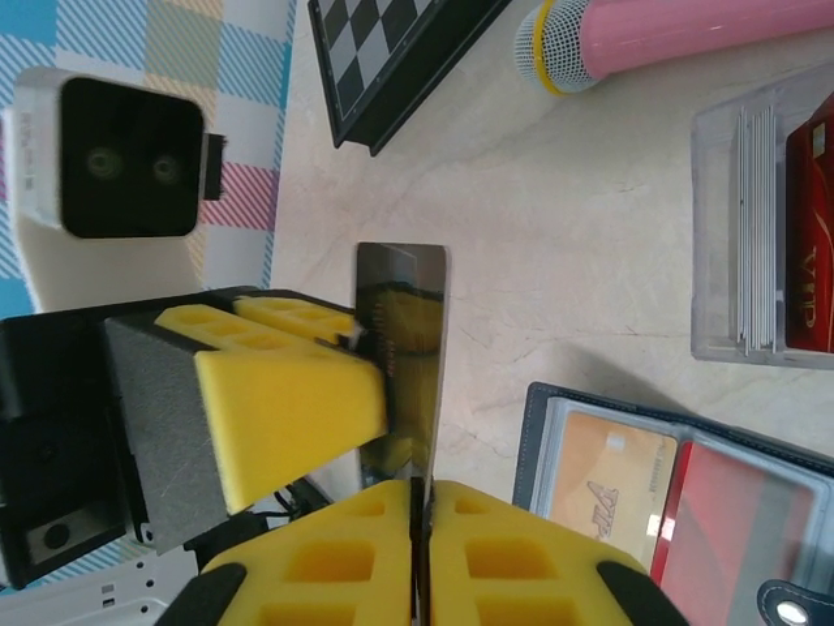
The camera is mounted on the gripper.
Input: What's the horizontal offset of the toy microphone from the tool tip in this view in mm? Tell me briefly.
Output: Approximately 80 mm right.
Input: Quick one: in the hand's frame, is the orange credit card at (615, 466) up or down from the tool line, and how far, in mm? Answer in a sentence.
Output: Go 114 mm down.
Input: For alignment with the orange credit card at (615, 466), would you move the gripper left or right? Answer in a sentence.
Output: It's right for the orange credit card at (615, 466).
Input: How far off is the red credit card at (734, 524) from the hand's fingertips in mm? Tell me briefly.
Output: roughly 207 mm
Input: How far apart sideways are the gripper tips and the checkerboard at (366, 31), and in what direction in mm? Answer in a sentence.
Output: My estimate is 41 mm left.
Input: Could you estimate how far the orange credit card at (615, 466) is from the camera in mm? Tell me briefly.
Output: Close to 263 mm.
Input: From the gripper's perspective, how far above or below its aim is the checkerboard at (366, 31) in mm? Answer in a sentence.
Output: Go 97 mm up.
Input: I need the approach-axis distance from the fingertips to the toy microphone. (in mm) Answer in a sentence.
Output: I'd say 230 mm.
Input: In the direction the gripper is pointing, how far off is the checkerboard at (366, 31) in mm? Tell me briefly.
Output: 426 mm more.
